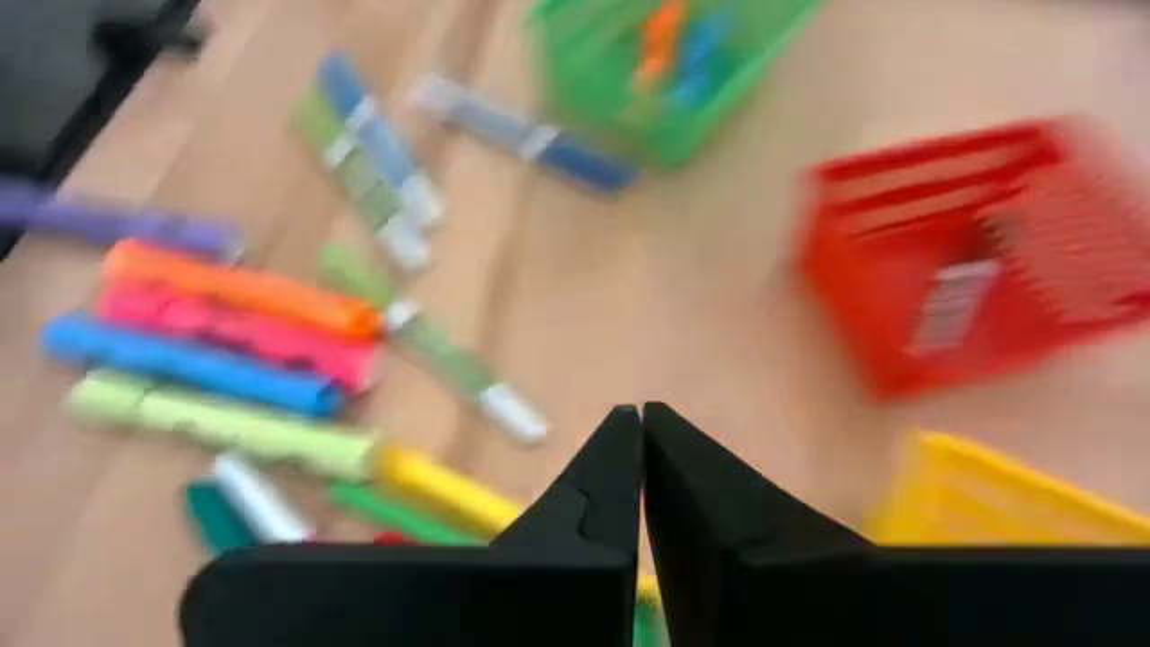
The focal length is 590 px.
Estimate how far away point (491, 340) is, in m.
0.27
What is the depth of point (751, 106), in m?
0.36
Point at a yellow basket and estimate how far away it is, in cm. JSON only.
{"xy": [973, 500], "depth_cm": 19.9}
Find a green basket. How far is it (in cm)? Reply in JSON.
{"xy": [649, 126], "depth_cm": 30.6}
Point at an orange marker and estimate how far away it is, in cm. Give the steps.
Location: (265, 293)
Opposite edges: (106, 257), (379, 321)
Size in the image = √((379 - 106)² + (321 - 257)²) = 280 px
Physical size ≈ 12.2 cm
Depth = focal length × physical size / size in the image = 590 × 12.2 / 280 = 25.7 cm
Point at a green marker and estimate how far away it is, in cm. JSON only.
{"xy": [345, 270], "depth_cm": 27.6}
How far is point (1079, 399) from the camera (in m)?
0.28
